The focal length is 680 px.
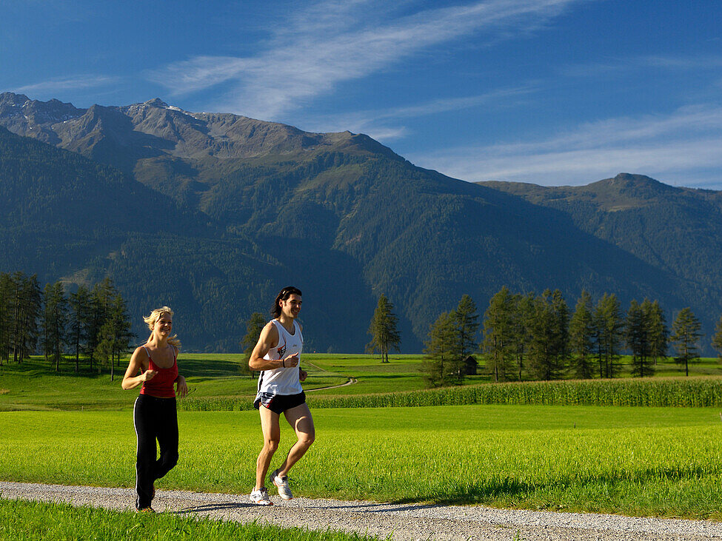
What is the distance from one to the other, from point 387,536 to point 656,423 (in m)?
36.1

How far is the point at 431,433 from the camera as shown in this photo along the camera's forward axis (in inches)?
1074

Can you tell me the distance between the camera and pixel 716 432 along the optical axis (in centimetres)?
2185

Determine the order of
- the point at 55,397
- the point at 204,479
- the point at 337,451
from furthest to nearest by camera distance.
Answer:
1. the point at 55,397
2. the point at 337,451
3. the point at 204,479

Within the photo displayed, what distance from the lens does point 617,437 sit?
20073 millimetres

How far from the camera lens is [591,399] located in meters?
59.8

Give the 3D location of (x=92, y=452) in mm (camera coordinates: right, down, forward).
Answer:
(-7553, 5123, 19221)

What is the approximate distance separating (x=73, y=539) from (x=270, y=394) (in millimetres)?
3170

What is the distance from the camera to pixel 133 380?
29.6 feet

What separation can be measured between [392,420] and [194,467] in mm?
29338

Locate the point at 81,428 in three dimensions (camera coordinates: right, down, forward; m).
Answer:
(-15.15, 8.57, 37.13)

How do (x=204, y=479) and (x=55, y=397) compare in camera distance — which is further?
(x=55, y=397)

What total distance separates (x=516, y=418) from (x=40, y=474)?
3473 centimetres

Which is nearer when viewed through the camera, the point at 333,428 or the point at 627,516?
the point at 627,516

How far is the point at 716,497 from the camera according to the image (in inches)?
362

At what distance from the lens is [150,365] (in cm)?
923

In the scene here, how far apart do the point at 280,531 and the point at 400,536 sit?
4.52ft

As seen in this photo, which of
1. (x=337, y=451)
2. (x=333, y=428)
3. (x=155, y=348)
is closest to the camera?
(x=155, y=348)

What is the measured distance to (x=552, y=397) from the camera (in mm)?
60900

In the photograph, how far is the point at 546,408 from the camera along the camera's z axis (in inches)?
2095

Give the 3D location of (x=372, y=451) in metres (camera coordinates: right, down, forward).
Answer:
(0.31, 4.71, 17.84)

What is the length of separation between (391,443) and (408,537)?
12906 millimetres

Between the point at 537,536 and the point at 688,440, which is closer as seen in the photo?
the point at 537,536
